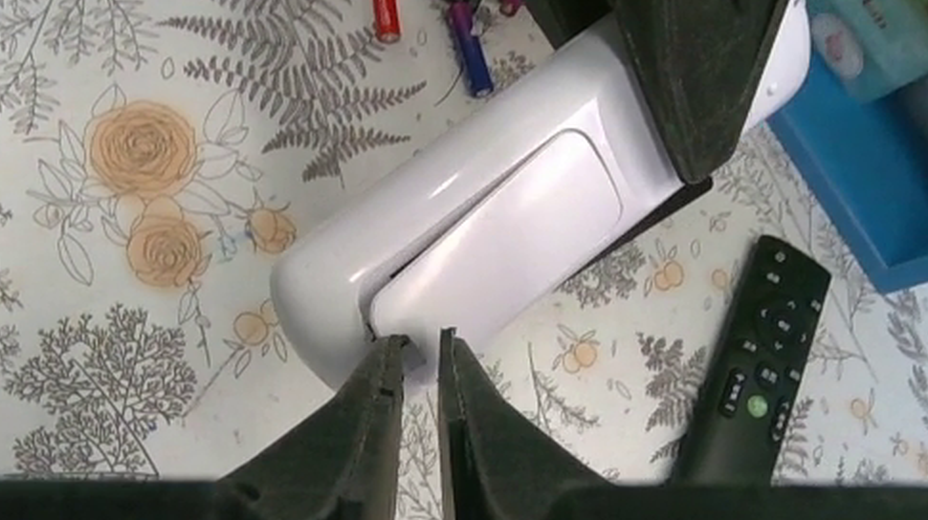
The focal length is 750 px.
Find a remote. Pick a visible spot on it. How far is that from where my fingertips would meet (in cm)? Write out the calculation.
Where the fingertips would meet: at (420, 355), depth ≈ 14.9 cm
Remote: at (743, 408), depth ≈ 30.9 cm
Forward = object depth - fingertip depth = 30.9 - 14.9 = 16.0 cm
Right of the fingertips ≈ 13.2 cm
Down from the fingertips ≈ 4.3 cm
Total distance = sqrt(forward^2 + right^2 + down^2) = sqrt(16.0^2 + 13.2^2 + 4.3^2) = 21.2 cm
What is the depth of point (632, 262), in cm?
32.9
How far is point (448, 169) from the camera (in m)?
0.151
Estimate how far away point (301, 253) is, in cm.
15.1
